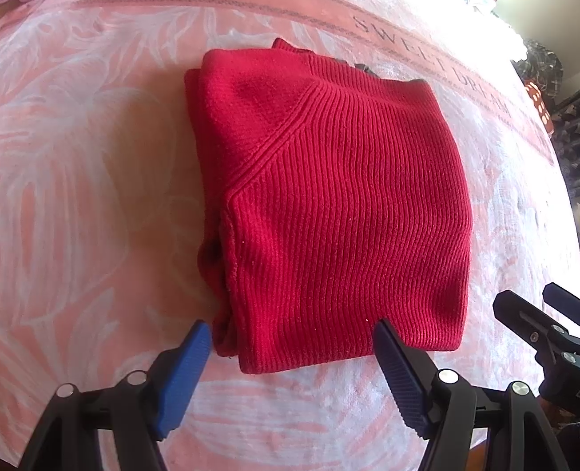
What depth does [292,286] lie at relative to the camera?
165 millimetres

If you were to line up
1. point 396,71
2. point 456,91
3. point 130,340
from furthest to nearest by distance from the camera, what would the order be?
1. point 456,91
2. point 396,71
3. point 130,340

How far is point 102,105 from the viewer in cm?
17.1

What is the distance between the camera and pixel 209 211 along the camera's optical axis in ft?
0.492

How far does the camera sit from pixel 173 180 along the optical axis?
0.583 feet

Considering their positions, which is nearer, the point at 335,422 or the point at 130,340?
the point at 130,340

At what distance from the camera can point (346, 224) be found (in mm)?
168

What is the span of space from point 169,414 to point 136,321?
0.105 m

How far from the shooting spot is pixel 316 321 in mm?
166

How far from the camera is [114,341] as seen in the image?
0.141m

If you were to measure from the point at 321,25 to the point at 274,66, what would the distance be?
17.2 centimetres

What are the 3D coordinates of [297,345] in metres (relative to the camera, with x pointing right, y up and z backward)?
(0.004, -0.067, -0.156)

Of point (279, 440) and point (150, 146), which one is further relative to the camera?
point (150, 146)

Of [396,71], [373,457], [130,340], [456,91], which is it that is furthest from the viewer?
[456,91]

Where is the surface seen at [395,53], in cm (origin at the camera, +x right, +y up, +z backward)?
(14.9, 26.5, -30.7)

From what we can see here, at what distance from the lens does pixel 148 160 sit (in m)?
0.175

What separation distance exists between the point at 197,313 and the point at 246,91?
0.147m

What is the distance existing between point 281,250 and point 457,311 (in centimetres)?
15.8

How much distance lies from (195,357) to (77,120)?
0.702 ft

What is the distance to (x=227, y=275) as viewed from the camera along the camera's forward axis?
0.481 feet

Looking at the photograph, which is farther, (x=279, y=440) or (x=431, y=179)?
(x=431, y=179)

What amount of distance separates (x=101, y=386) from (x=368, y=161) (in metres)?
0.242

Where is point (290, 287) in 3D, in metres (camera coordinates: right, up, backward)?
(0.000, -0.032, -0.165)
